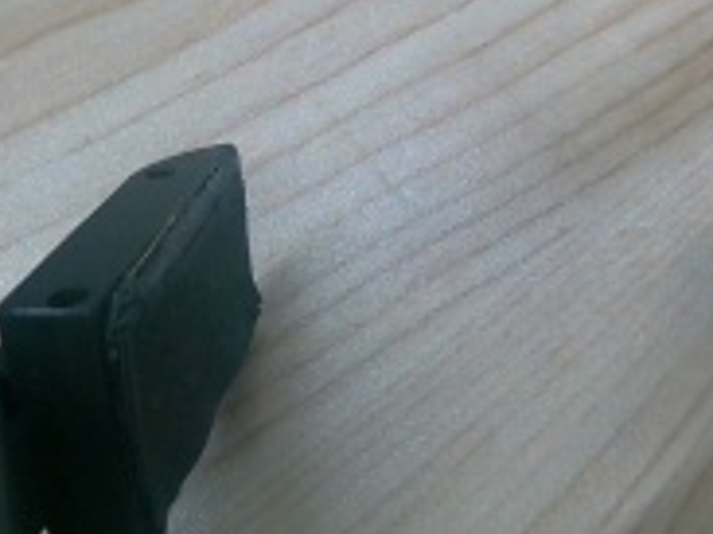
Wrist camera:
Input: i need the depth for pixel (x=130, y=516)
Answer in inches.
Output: 3.0 inches
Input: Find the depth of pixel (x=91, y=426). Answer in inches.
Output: 2.9 inches
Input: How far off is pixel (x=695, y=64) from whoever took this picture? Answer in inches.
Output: 4.6 inches
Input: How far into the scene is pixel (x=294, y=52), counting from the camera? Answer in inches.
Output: 5.0 inches
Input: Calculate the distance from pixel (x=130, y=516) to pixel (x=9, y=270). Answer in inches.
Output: 2.1 inches
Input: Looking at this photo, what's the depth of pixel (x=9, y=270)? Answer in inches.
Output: 4.7 inches
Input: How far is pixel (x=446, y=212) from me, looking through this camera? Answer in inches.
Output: 4.5 inches
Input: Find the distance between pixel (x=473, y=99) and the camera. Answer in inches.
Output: 4.7 inches
